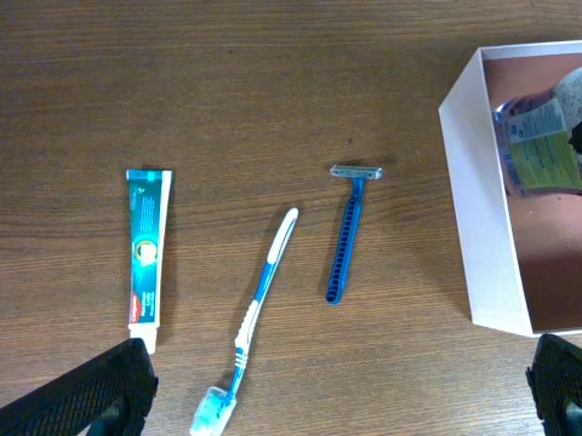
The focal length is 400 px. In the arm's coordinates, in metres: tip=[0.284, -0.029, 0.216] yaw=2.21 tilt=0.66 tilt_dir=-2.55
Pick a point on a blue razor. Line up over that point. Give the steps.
Blue razor: at (359, 173)
Going straight down, the gripper lands at: (333, 317)
Error right in the picture ≈ 0.020 m
Error up in the picture ≈ 0.118 m
Picture right, in the arm's axes = (cos(yaw), sin(yaw)) = (cos(2.21), sin(2.21)) = (-0.597, 0.803)
Picture up, in the arm's axes = (-sin(yaw), cos(yaw)) = (-0.803, -0.597)
Move = error right × picture right + error up × picture up = 0.020 × (-0.597, 0.803) + 0.118 × (-0.803, -0.597) = (-0.107, -0.054) m
Goal = tip + move = (0.284, -0.029) + (-0.107, -0.054) = (0.177, -0.083) m
Length of the move = √((-0.107)² + (-0.054)²) = 0.120 m
Lined up before moving (within 0.02 m)? 0.120 ≥ 0.02, so no
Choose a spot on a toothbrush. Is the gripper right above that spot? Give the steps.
Toothbrush: at (218, 401)
Going straight down, the gripper lands at: (333, 317)
Error right in the picture ≈ -0.085 m
Error up in the picture ≈ -0.060 m
Picture right, in the arm's axes = (cos(yaw), sin(yaw)) = (cos(2.21), sin(2.21)) = (-0.597, 0.803)
Picture up, in the arm's axes = (-sin(yaw), cos(yaw)) = (-0.803, -0.597)
Move = error right × picture right + error up × picture up = -0.085 × (-0.597, 0.803) + (-0.060) × (-0.803, -0.597) = (0.099, -0.032) m
Goal = tip + move = (0.284, -0.029) + (0.099, -0.032) = (0.383, -0.061) m
Length of the move = √(0.099² + (-0.032)²) = 0.104 m
Lined up (within 0.02 m)? 0.104 ≥ 0.02, so no
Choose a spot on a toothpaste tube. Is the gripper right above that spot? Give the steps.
Toothpaste tube: at (148, 181)
Going straight down, the gripper lands at: (333, 317)
Error right in the picture ≈ -0.152 m
Error up in the picture ≈ 0.108 m
Picture right, in the arm's axes = (cos(yaw), sin(yaw)) = (cos(2.21), sin(2.21)) = (-0.597, 0.803)
Picture up, in the arm's axes = (-sin(yaw), cos(yaw)) = (-0.803, -0.597)
Move = error right × picture right + error up × picture up = -0.152 × (-0.597, 0.803) + 0.108 × (-0.803, -0.597) = (0.004, -0.187) m
Goal = tip + move = (0.284, -0.029) + (0.004, -0.187) = (0.288, -0.216) m
Length of the move = √(0.004² + (-0.187)²) = 0.187 m
Lined up (within 0.02 m)? 0.187 ≥ 0.02, so no
